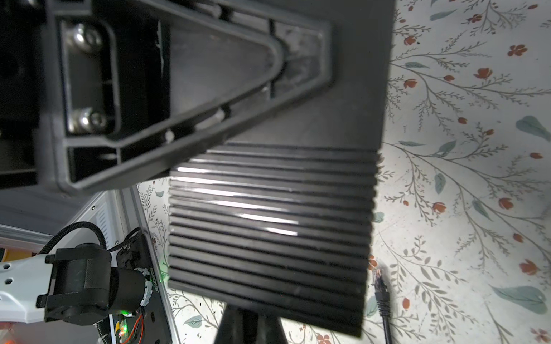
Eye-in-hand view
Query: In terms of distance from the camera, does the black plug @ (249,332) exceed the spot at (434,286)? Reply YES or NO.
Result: NO.
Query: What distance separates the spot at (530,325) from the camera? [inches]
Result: 8.9 in from the camera.
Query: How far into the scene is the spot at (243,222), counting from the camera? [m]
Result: Estimated at 0.073 m.
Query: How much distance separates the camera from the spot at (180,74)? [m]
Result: 0.073 m, roughly.
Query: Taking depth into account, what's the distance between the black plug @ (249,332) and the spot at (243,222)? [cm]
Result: It's about 3.2 cm.
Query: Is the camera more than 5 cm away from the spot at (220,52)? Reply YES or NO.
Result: YES.
